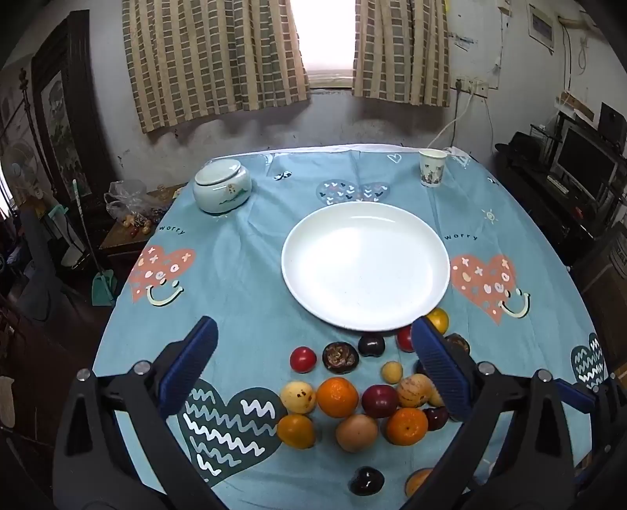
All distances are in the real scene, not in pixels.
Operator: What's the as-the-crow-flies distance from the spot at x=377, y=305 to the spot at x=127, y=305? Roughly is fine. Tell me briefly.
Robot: Just about 16 inches.
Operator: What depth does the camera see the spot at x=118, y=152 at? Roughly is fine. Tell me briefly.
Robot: 41 inches, roughly.
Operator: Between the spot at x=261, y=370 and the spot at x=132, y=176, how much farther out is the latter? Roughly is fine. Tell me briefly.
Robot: 35 inches, approximately.
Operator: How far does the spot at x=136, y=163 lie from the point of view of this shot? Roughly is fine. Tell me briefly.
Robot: Approximately 43 inches.
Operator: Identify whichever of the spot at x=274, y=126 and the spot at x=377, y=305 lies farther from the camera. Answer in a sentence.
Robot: The spot at x=274, y=126 is more distant.
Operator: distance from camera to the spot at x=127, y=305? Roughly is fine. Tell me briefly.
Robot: Close to 13 inches.
